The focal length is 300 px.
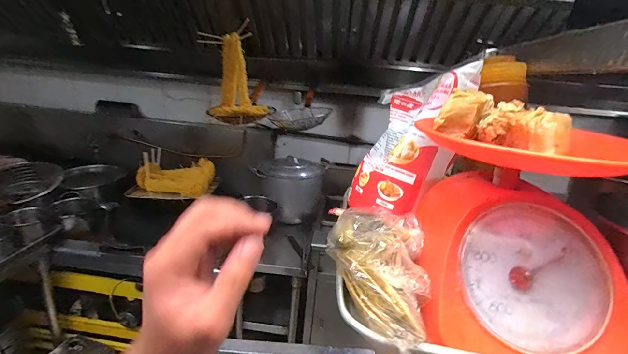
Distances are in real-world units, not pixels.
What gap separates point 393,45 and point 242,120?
0.81 metres

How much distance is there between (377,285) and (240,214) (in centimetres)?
11.3

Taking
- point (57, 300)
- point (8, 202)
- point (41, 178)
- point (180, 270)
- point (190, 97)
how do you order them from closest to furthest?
point (180, 270), point (8, 202), point (57, 300), point (41, 178), point (190, 97)

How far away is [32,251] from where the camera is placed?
3.652ft

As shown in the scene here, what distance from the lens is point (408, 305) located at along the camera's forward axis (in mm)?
214

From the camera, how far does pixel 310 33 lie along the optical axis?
148.3 centimetres

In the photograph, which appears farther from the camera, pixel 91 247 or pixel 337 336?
pixel 337 336

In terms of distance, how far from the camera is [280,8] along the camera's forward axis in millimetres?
1383

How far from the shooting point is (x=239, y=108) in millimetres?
1253

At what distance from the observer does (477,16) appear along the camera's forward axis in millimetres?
1328

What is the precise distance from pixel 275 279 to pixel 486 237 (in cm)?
138.8

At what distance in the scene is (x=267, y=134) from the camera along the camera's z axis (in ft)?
5.86

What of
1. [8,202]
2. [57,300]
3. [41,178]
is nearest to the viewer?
[8,202]

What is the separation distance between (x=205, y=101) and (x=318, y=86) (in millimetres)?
918

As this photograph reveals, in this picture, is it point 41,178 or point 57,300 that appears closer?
point 57,300

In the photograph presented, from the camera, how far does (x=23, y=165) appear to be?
5.218ft

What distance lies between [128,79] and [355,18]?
4.356 ft

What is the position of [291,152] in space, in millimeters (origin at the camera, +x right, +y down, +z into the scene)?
(-141, -154, 1902)

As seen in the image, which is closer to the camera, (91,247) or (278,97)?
(91,247)

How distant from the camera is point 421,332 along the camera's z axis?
200 millimetres

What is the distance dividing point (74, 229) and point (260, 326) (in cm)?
88.2

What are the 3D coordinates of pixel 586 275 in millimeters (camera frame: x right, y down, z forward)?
(205, 74, 228)

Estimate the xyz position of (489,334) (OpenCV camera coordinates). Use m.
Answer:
(0.122, 0.110, 0.211)
